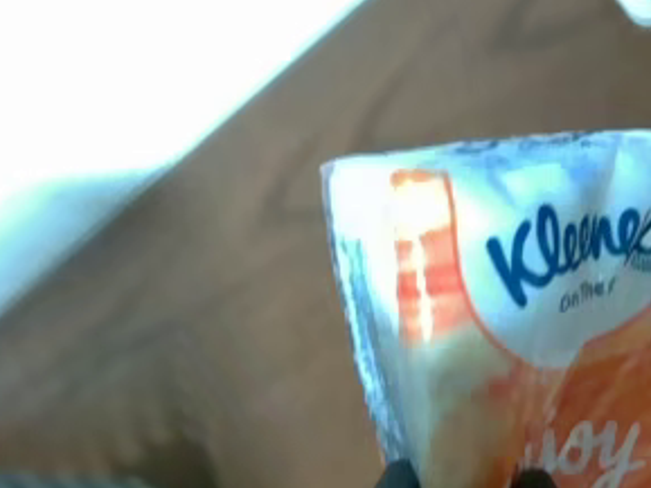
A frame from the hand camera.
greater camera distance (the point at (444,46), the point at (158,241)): the point at (158,241)
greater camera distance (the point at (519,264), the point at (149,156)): the point at (149,156)
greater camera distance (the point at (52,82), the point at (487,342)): the point at (52,82)
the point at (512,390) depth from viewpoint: 3.1 inches
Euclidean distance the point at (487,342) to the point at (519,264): 0.4 inches
